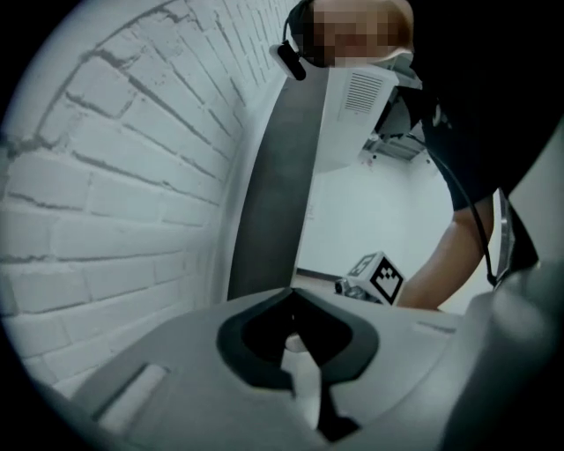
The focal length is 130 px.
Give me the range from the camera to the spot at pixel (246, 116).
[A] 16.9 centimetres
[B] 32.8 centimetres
[B] 32.8 centimetres
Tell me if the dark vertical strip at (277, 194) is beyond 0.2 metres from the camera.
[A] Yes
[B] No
[A] Yes
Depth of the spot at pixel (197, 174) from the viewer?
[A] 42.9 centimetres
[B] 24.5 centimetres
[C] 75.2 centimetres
[B] 24.5 centimetres
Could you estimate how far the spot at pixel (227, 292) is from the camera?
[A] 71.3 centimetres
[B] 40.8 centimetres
[B] 40.8 centimetres
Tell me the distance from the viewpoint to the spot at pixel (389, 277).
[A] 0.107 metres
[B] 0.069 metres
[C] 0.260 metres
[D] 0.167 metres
[D] 0.167 metres
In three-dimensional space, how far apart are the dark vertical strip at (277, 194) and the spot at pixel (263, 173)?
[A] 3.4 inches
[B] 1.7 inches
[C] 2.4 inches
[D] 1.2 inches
[A] 3.4 inches
